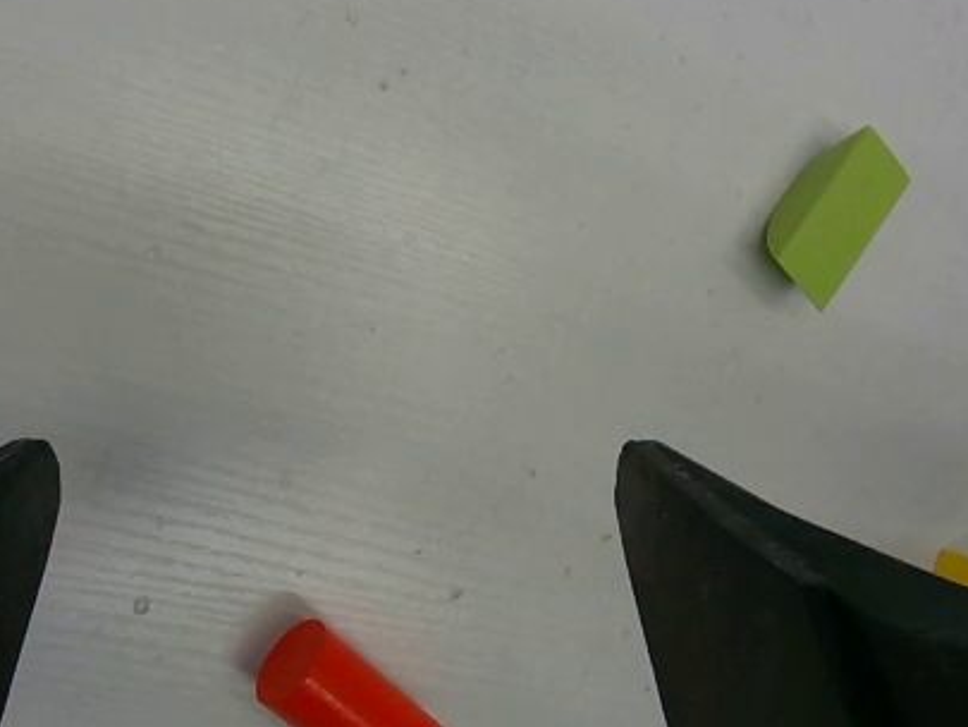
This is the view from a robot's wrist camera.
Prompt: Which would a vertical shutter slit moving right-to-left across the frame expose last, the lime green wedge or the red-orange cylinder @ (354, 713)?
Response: The red-orange cylinder.

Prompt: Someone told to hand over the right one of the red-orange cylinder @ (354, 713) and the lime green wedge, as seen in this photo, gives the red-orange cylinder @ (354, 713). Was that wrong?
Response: Yes.

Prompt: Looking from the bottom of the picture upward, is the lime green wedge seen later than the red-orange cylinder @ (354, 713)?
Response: Yes.

